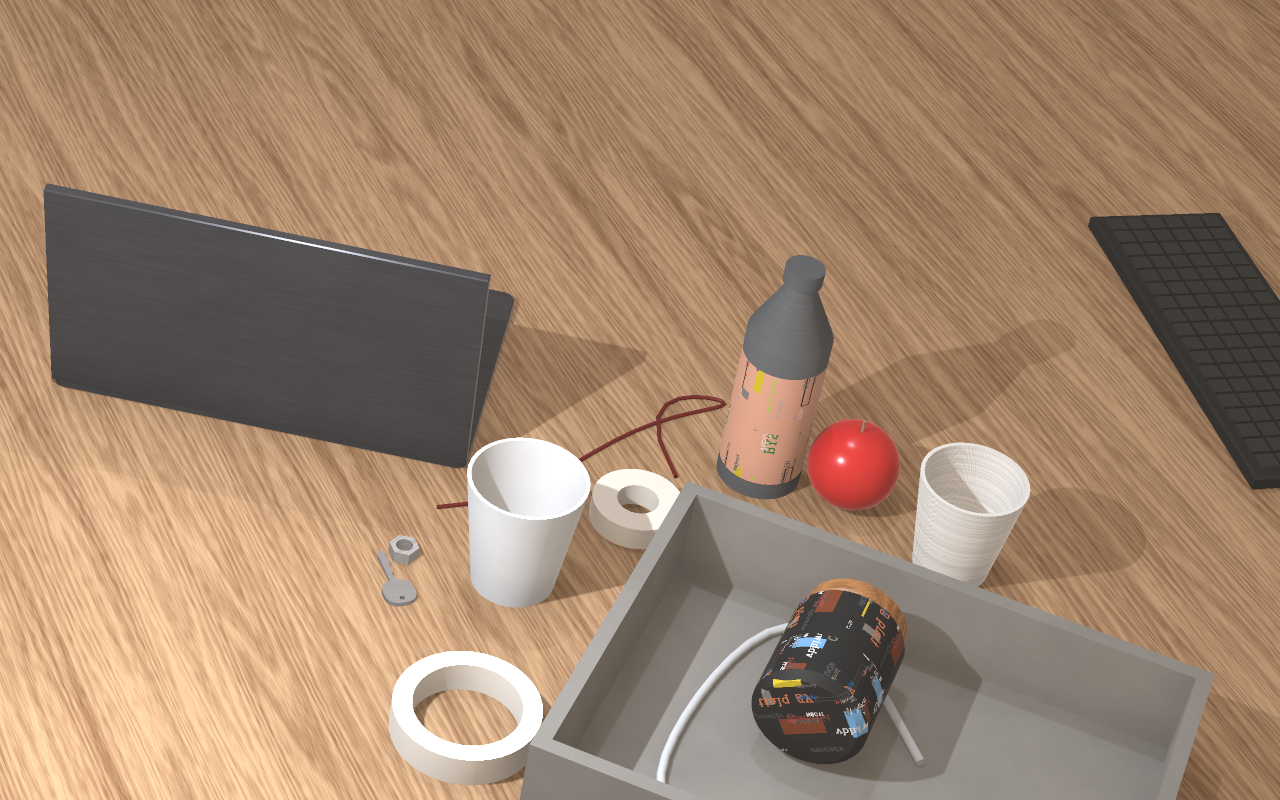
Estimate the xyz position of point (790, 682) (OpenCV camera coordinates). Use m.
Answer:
(0.102, 0.191, 1.864)

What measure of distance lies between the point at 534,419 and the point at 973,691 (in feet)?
1.36

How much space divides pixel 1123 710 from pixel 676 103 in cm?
81.8

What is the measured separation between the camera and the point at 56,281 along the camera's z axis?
79.38 inches

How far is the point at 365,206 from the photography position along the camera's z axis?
7.686 feet

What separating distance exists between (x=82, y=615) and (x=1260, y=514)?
931 mm

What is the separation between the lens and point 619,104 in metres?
2.52

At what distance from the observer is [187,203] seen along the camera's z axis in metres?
2.31

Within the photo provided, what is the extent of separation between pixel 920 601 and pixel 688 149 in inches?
25.41

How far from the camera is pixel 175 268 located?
1.99m

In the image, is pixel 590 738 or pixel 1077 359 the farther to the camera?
pixel 1077 359

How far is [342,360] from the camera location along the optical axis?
6.656 feet

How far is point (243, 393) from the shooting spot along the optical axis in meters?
2.07

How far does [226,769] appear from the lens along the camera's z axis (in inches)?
71.98

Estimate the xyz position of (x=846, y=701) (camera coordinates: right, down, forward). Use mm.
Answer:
(139, 203, 1858)

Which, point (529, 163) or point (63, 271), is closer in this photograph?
point (63, 271)

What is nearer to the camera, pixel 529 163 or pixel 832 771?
pixel 832 771
